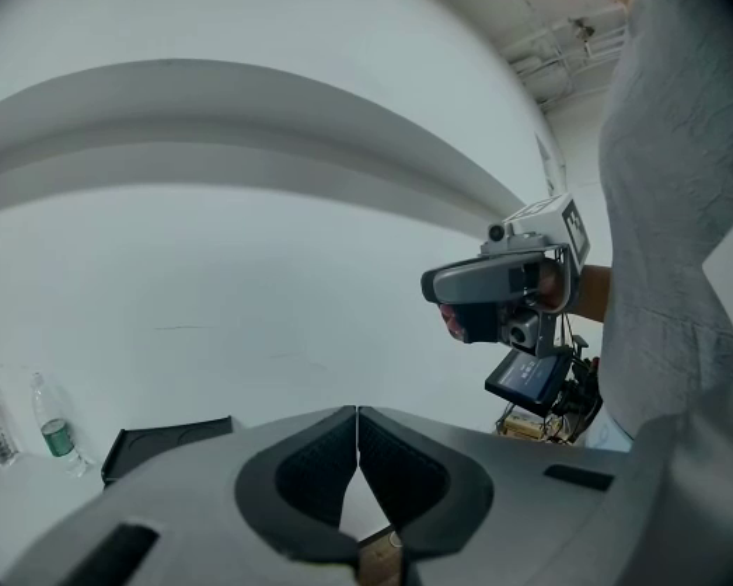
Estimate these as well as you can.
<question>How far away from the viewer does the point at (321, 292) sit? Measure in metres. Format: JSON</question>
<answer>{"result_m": 0.446}</answer>
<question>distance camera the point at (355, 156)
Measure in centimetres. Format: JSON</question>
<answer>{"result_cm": 48.2}</answer>
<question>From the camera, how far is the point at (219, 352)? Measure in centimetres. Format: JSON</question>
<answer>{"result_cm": 32.9}</answer>
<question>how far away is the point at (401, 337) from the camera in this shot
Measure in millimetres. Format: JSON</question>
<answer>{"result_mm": 570}</answer>
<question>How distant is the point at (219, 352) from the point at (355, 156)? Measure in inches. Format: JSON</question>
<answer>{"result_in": 21.1}</answer>
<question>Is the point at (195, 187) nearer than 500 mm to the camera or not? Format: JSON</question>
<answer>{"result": true}</answer>
